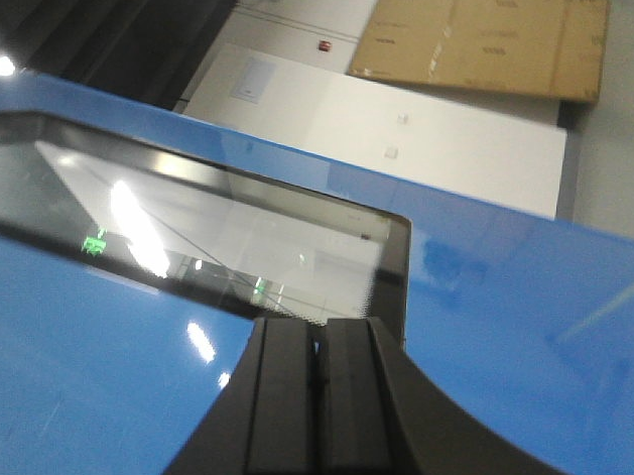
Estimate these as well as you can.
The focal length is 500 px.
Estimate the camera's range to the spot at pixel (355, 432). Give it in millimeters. ~85 millimeters
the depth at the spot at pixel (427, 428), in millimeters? ~79 millimeters
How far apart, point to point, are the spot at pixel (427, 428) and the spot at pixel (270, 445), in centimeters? ~2.5 centimeters
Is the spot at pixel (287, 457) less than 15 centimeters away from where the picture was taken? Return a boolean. True
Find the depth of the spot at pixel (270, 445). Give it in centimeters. ~8.0 centimeters
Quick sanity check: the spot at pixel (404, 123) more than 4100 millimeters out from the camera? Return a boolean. False
